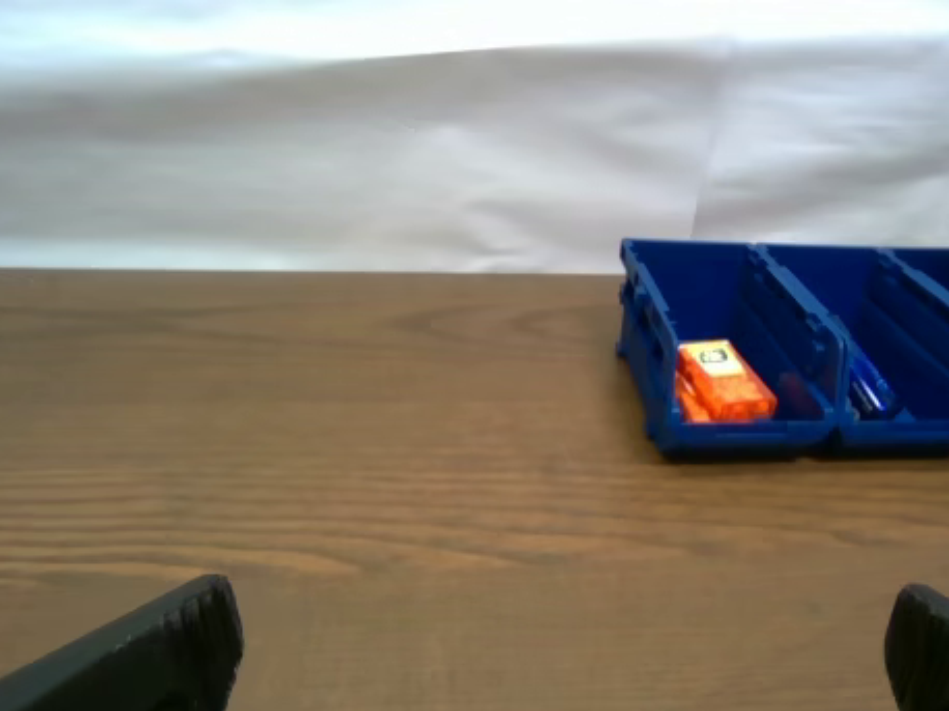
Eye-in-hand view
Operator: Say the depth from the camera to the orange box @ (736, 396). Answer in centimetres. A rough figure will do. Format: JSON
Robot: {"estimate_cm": 38}
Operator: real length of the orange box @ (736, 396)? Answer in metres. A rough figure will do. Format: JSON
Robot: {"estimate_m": 0.06}
